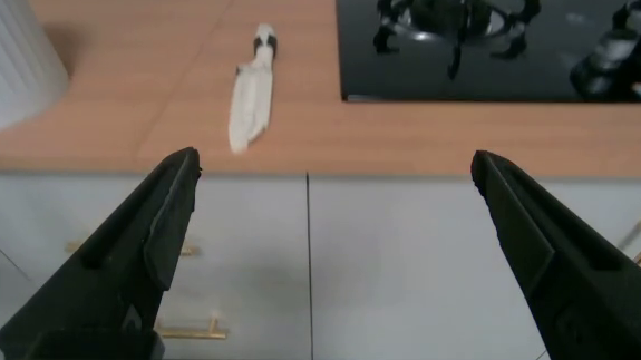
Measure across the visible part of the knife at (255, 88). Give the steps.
Real size: about 4.5 cm
Endpoints: (234, 86), (273, 90)
Size in the image = sqrt((273 - 234)^2 + (90 - 86)^2) = 39 px
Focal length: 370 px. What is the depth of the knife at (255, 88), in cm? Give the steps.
Depth = focal length * real size / size in the image = 370 * 4.5 / 39 = 42.7 cm
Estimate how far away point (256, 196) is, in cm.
41.1
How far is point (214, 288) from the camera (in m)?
0.585
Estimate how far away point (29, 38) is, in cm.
37.0
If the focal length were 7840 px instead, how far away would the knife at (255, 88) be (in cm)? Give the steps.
Depth = focal length * real size / size in the image = 7840 * 4.5 / 39 = 904.6 cm
